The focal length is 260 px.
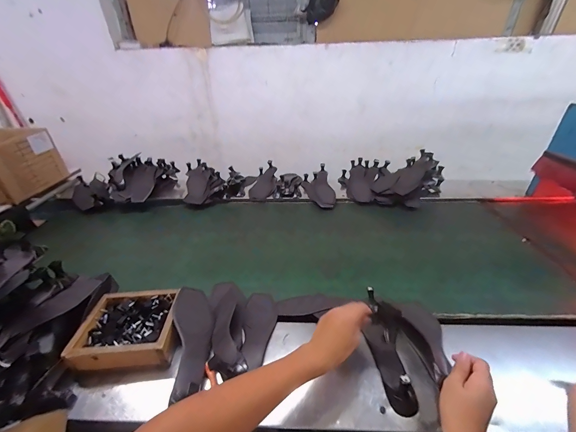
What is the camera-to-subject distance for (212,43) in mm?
1595

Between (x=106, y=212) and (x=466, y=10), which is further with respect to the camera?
(x=466, y=10)

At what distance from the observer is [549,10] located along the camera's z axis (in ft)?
4.816

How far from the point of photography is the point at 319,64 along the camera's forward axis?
1641mm

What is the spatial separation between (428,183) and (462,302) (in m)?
0.538

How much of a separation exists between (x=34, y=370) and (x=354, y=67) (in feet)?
6.324

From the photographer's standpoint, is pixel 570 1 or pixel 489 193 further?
pixel 570 1

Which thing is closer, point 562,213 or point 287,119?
point 562,213

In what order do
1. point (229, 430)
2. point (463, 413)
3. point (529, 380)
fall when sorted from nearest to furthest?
1. point (229, 430)
2. point (463, 413)
3. point (529, 380)

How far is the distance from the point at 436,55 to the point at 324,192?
49.82 inches

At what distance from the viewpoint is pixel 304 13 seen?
1576mm

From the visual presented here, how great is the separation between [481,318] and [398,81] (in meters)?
1.570

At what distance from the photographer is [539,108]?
1.666 metres

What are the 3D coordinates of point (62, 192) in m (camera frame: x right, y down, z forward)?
(-1.020, -0.109, 1.174)

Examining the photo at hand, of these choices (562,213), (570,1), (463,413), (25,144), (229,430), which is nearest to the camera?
(229,430)

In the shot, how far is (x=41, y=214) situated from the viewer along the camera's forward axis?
113.0 centimetres

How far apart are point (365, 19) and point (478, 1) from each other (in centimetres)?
65.9

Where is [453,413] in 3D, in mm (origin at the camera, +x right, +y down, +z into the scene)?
(230, 275, 363)

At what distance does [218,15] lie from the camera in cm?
155.4

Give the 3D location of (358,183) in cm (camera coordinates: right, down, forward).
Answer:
(29.9, -13.6, 110.0)

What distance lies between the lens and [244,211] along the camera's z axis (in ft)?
3.352

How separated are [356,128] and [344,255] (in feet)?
4.445

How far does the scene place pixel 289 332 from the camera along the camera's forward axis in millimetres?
569
